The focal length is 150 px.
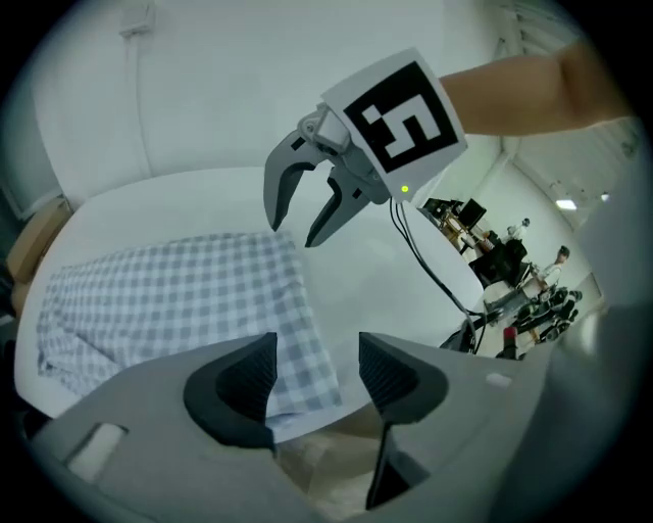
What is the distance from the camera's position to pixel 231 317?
0.148 metres

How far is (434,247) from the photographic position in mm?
357

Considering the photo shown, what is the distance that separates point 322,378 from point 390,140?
0.666 ft

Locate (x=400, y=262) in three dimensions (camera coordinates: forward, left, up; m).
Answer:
(0.280, -0.151, -0.005)

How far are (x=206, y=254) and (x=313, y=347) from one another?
18.5 cm

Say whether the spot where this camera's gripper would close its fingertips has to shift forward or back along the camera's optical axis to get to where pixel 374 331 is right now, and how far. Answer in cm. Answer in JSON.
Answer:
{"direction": "forward", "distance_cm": 7.0}

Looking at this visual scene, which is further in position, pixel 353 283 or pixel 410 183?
pixel 353 283

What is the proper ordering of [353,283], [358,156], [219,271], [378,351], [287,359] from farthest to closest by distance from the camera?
[353,283]
[219,271]
[287,359]
[358,156]
[378,351]

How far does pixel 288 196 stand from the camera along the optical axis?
0.533 feet

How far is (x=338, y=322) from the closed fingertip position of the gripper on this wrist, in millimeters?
72

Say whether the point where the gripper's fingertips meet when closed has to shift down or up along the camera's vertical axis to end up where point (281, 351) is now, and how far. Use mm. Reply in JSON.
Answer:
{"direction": "down", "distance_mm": 41}

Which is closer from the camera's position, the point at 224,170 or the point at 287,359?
the point at 287,359

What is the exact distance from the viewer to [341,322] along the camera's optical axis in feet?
0.587

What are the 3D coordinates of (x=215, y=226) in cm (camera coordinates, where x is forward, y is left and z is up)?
(23.2, 18.4, 5.7)

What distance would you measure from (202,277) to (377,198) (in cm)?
21.9

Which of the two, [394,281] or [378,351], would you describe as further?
[394,281]

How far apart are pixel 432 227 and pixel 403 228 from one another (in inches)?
6.71

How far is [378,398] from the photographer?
68 millimetres

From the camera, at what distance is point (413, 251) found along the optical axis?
314 millimetres

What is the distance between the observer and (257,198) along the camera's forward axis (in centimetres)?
30.9

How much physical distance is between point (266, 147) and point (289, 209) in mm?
366

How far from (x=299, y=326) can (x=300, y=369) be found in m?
0.045

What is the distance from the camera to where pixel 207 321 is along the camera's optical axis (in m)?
0.137

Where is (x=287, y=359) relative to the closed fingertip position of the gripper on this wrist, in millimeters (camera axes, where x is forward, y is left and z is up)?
(28, 44, -47)

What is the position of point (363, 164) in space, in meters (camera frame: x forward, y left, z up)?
(0.113, -0.034, 0.078)

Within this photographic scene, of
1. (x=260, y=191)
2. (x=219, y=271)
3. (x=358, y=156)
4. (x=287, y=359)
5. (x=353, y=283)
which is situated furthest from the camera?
(x=260, y=191)

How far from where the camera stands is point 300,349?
5.78 inches
